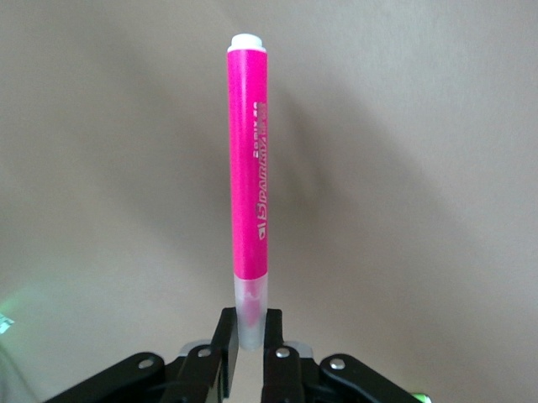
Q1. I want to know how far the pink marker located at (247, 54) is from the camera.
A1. 12 centimetres

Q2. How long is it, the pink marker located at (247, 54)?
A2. 13 centimetres

